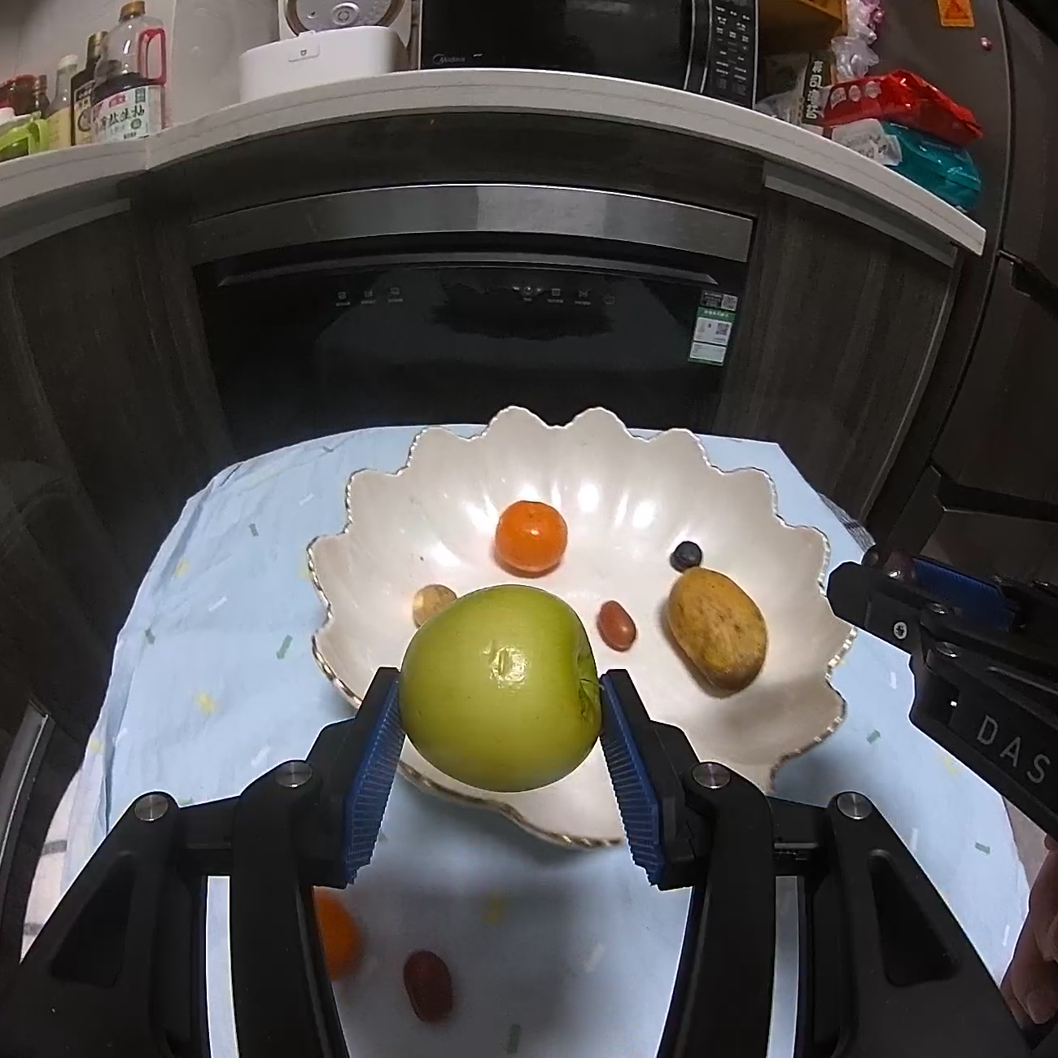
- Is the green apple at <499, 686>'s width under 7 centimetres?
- yes
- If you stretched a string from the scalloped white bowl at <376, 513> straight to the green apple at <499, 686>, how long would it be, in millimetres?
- about 209 millimetres
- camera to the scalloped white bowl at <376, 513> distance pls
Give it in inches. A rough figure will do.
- about 11 inches
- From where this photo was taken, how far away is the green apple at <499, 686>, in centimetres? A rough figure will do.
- about 9 centimetres
